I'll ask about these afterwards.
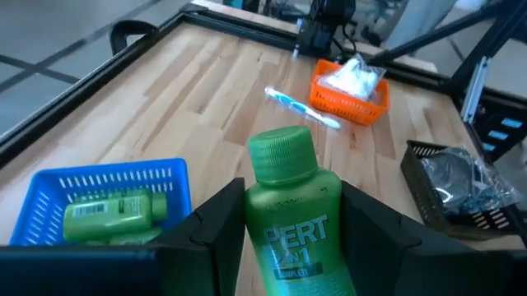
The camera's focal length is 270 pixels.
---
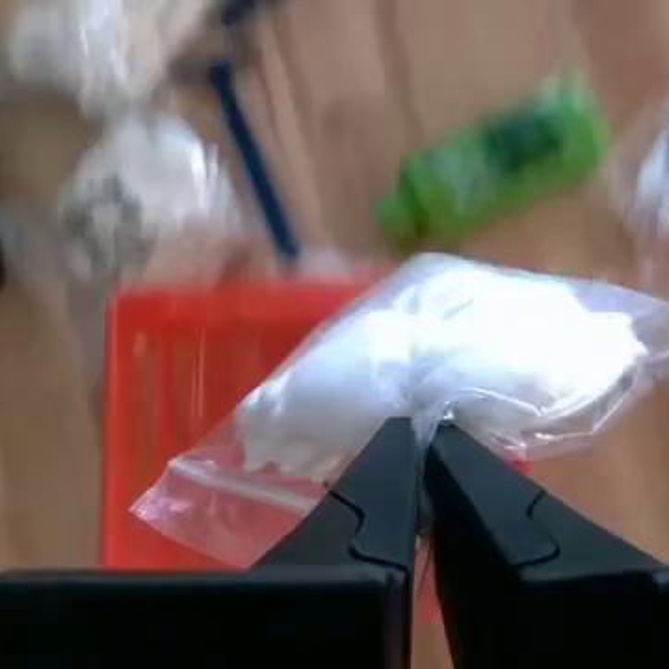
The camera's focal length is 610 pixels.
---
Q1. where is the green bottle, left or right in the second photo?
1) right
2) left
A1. 1) right

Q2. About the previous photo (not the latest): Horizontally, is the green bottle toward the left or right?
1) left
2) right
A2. 1) left

